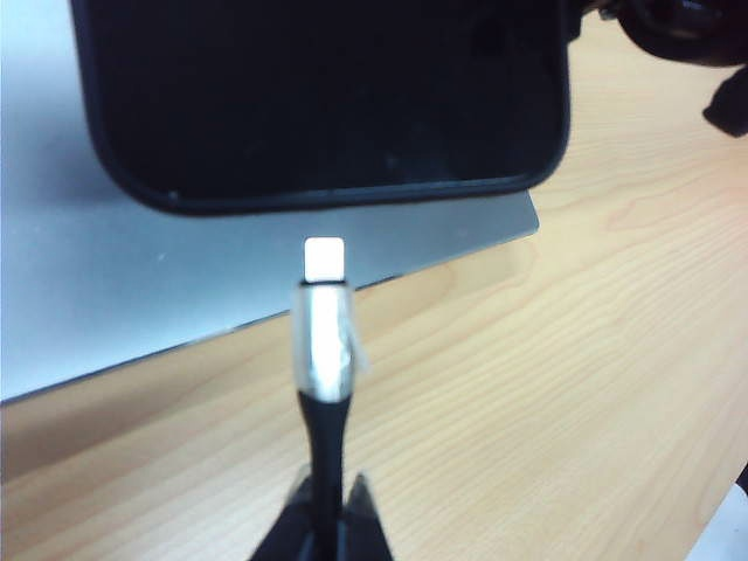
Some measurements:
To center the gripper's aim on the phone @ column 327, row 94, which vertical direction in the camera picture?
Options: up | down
up

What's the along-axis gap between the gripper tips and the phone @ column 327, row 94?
0.7 inches

